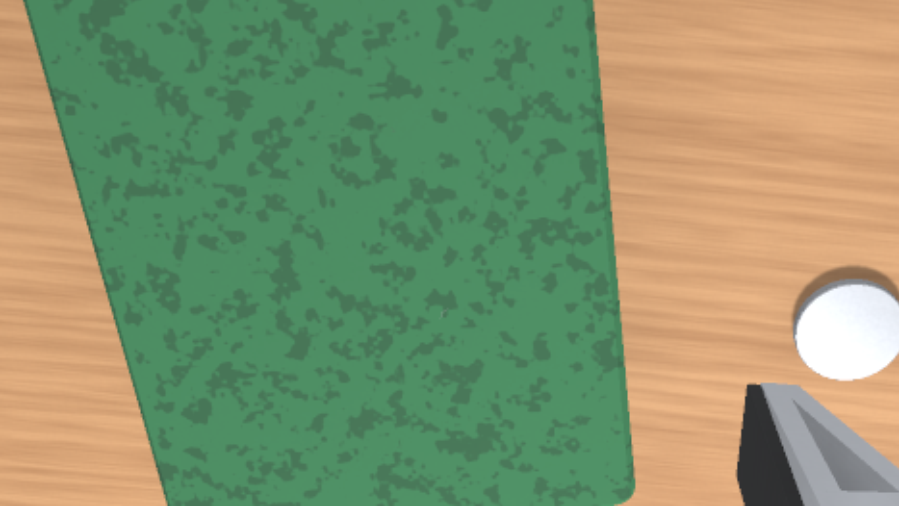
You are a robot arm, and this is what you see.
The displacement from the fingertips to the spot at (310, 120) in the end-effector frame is 0.8 centimeters left, 1.8 centimeters up and 4.1 centimeters forward.
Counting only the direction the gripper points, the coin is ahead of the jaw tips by 6.8 centimeters.
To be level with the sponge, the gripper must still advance 4.1 centimeters.
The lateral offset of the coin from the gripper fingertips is 7.4 centimeters right.
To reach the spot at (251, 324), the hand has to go left.
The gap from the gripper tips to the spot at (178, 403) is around 5.9 centimeters.
